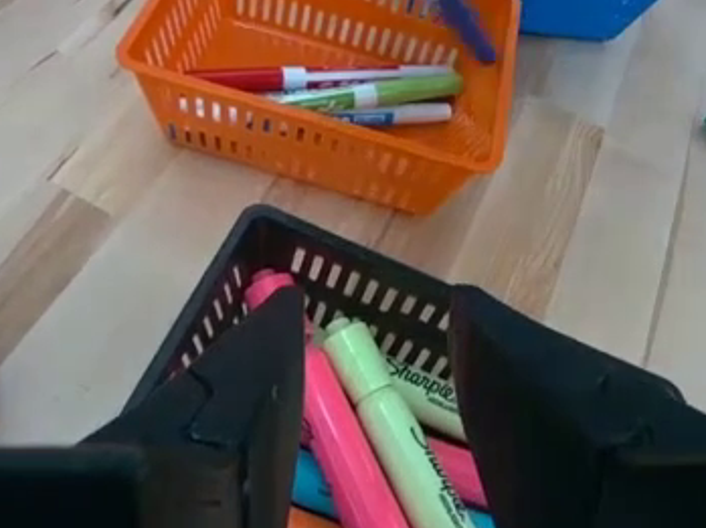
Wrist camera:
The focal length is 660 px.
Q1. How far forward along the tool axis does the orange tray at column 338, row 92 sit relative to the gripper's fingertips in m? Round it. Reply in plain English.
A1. 0.20 meters from the fingertips.

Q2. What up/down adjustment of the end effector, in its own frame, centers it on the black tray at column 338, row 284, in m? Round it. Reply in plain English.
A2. It's 0.05 meters down.

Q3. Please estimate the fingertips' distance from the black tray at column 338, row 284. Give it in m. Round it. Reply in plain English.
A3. That's about 0.12 meters.

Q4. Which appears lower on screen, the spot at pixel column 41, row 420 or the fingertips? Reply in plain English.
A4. In the image, the spot at pixel column 41, row 420 appears lower than the fingertips.

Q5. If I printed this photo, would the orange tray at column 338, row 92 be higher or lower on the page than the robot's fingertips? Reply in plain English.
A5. In the photo, the orange tray at column 338, row 92 appears higher than the robot's fingertips.

